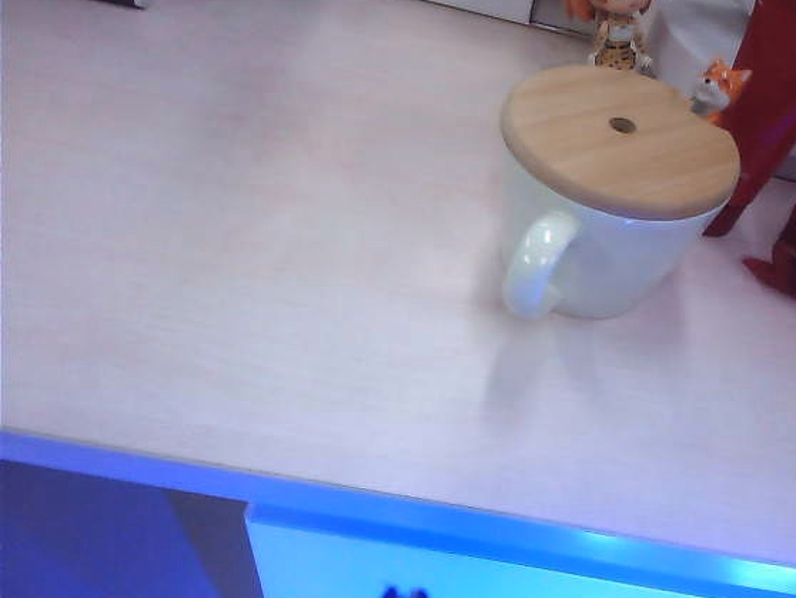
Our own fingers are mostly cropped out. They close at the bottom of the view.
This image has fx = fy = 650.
- In the end effector's frame, what displacement reaches the wooden lid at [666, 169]? Give it in centimetres.
- 8.7 cm to the right, then 1.1 cm up, then 19.7 cm forward.
- If the gripper moves 8 cm in the direction it points, is it still short of the mug at [585, 261], or not?
- Yes.
- How far the fingers are from the drawer at [321, 574]? Give it in centimetres.
- Approx. 25.9 cm.
- L/R offset to the mug at [585, 261] from the tips? Give it in centimetres.
- 5.7 cm to the right.
